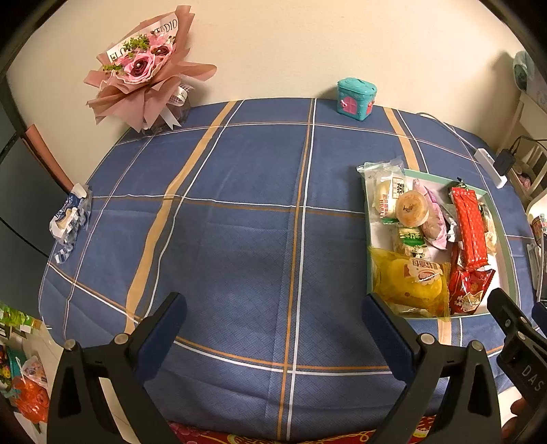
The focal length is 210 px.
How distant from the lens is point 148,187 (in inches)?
14.65

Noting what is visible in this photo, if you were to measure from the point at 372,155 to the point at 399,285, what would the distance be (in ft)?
0.901

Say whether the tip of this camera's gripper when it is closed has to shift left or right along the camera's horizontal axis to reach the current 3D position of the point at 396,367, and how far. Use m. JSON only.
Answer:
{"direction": "right", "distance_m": 0.053}

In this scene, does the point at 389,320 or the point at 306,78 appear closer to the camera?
the point at 389,320

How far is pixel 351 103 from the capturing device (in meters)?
0.389

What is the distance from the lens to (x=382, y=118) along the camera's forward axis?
417 millimetres

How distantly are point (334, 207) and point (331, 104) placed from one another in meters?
0.349

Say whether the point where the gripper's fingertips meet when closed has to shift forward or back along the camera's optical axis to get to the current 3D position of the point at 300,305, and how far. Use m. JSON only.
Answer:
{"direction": "forward", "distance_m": 0.104}

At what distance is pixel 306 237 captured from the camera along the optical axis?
27.8 centimetres

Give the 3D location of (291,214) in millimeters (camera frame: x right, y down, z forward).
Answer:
(26, -29, 299)

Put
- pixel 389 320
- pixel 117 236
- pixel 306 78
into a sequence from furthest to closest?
pixel 306 78, pixel 117 236, pixel 389 320

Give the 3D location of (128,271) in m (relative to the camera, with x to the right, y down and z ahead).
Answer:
(-0.234, 0.060, 0.279)

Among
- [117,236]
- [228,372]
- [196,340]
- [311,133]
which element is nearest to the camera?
[228,372]

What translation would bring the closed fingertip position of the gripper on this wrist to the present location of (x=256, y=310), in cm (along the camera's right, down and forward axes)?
(-1.8, 5.4, 10.6)

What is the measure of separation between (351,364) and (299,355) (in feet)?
0.197

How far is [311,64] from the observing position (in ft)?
1.326

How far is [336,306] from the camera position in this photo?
228 millimetres

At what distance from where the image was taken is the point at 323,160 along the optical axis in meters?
0.350

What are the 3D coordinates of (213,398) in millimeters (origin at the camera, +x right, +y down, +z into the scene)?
(-69, 190, 183)

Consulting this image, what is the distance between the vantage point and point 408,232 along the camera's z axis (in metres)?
0.231

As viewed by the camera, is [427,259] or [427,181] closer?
[427,259]

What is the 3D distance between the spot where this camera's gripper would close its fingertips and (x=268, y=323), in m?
0.118

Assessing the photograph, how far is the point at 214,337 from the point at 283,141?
36.0 centimetres

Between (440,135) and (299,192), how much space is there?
45.8 cm

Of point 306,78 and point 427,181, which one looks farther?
point 306,78

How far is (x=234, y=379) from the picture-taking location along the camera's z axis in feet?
0.640

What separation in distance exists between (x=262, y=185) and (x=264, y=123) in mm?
199
